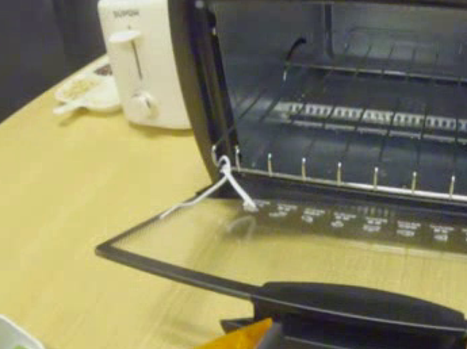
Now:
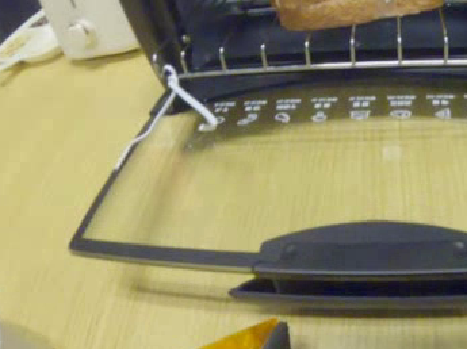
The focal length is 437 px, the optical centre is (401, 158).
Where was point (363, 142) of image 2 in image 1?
[374, 253]
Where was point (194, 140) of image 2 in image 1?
[234, 220]
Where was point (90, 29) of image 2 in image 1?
[152, 102]
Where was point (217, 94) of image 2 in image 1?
[258, 191]
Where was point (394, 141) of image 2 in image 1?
[400, 256]
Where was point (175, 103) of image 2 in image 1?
[222, 188]
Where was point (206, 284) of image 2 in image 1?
hidden
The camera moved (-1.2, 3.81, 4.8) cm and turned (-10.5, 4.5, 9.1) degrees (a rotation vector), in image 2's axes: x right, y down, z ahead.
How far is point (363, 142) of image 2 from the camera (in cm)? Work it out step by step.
Match in image 1: (374, 253)
Lens distortion: too large to triangulate
Depth ≈ 24.4 cm
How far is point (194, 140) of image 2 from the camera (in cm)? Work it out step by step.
Match in image 1: (234, 220)
Lens distortion: too large to triangulate
Depth ≈ 24.8 cm
